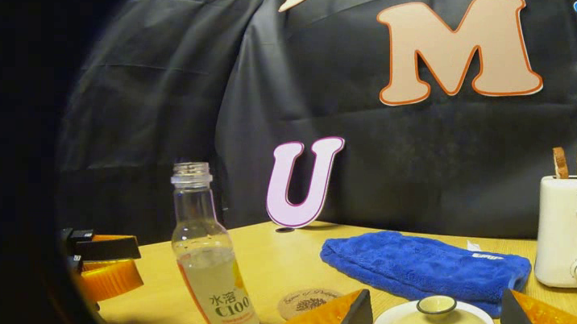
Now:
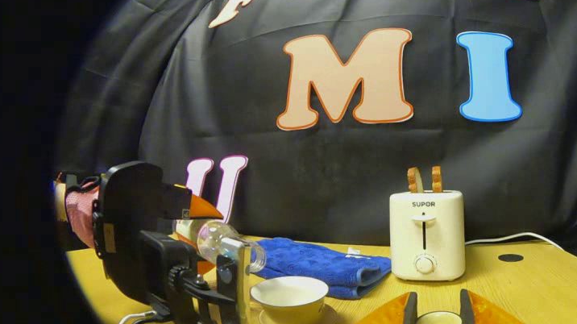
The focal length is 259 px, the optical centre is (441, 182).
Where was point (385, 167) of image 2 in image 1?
[511, 147]
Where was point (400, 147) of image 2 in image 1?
[527, 125]
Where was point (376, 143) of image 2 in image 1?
[500, 120]
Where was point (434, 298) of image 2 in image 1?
out of view
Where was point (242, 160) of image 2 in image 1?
[338, 142]
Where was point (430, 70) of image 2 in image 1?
[552, 39]
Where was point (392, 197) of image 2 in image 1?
[546, 184]
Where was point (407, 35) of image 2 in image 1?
[519, 1]
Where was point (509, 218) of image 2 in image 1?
out of view
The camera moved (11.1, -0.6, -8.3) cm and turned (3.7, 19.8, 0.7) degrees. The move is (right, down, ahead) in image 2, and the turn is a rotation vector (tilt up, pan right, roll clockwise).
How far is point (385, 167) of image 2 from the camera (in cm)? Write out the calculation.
In image 1: (511, 147)
Lens distortion: too large to triangulate
Depth ~ 68.5 cm
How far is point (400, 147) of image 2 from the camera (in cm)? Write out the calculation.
In image 1: (527, 125)
Lens distortion: too large to triangulate
Depth ~ 67.8 cm
